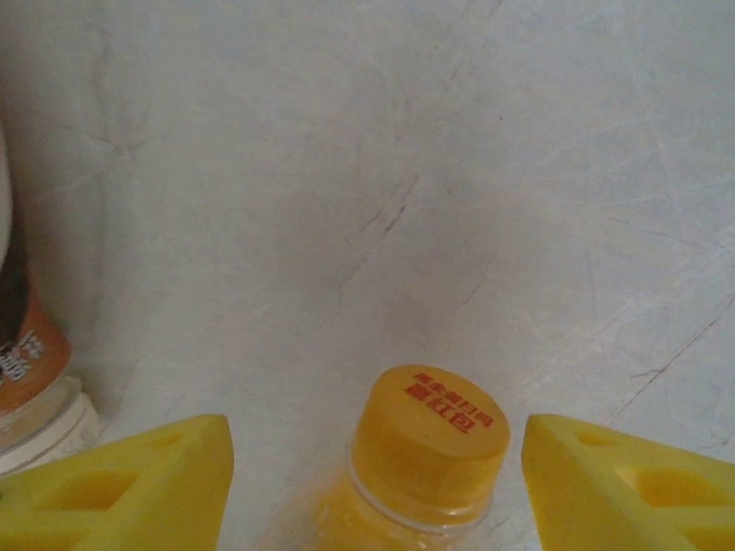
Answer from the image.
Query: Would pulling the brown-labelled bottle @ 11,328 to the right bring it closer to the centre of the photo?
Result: yes
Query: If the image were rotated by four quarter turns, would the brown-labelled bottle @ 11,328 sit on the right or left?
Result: left
